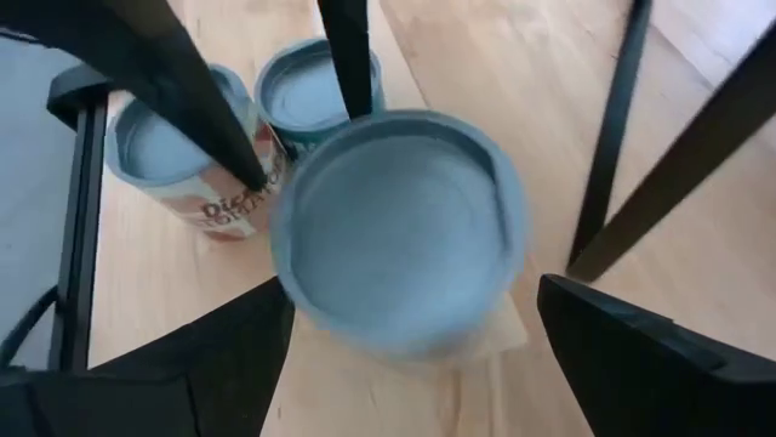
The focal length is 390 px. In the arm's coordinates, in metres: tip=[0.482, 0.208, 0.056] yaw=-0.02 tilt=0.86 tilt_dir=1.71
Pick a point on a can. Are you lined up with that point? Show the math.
Can: at (154, 158)
Going straight down, the gripper lands at: (422, 287)
Offset right in the picture ≈ -0.112 m
Offset up in the picture ≈ 0.066 m
Picture right, in the arm's axes = (cos(yaw), sin(yaw)) = (cos(-0.02), sin(-0.02)) = (1.000, -0.020)
Picture up, in the arm's axes = (-sin(yaw), cos(yaw)) = (0.020, 1.000)
Move = offset right × picture right + offset up × picture up = -0.112 × (1.000, -0.020) + 0.066 × (0.020, 1.000) = (-0.111, 0.068) m
Target = tip + move = (0.482, 0.208) + (-0.111, 0.068) = (0.371, 0.276) m
Distance to move = √((-0.111)² + 0.068²) = 0.130 m
Lined up (within 0.02 m)? 0.130 ≥ 0.02, so no
